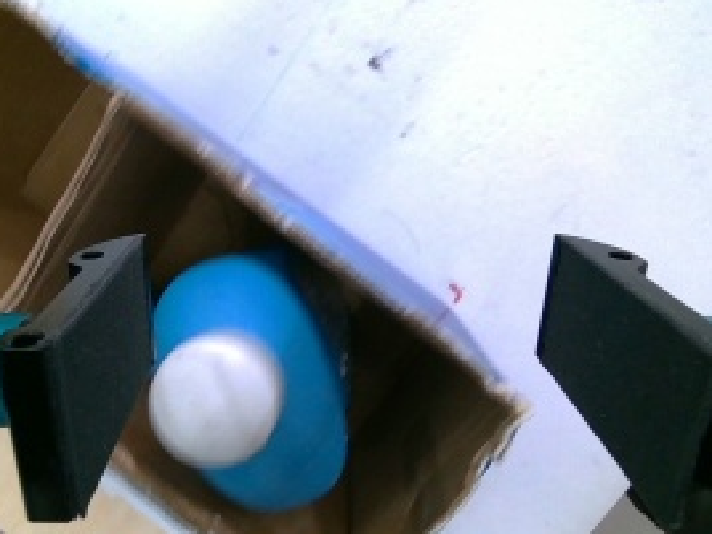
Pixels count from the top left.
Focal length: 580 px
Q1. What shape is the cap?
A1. The cap looks round.

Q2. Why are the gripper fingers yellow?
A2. They aren't; they're black.

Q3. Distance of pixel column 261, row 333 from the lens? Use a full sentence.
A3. Pixel column 261, row 333 appears at a camera distance of 0.157 m.

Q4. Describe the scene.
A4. An open cardboard box holds a blue bottle with a white cap, seen from above. The box rests by a white surface with a few dark and red marks. Two black gripper fingers reach in from the left and right.

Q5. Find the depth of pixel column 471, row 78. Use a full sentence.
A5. In camera coordinates, pixel column 471, row 78 has a depth of 0.323 m.

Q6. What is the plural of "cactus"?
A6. Cacti or cactuses

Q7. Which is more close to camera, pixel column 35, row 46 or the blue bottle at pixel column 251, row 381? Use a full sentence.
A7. Comparing pixel column 35, row 46 with the blue bottle at pixel column 251, row 381, the nearer to the camera is the blue bottle at pixel column 251, row 381.

